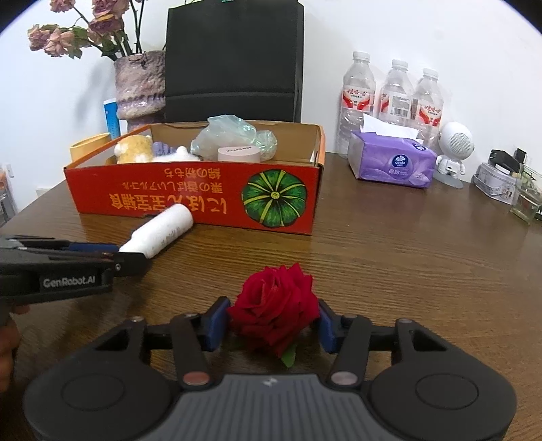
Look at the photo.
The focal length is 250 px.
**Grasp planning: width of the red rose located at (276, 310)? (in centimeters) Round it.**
5 cm

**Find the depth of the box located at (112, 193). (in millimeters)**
252 mm

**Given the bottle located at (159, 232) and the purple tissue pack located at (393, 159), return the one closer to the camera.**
the bottle

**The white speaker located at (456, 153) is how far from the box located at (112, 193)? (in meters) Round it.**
0.59 m

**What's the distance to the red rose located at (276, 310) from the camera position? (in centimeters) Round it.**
12 cm

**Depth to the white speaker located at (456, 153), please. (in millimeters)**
381 mm

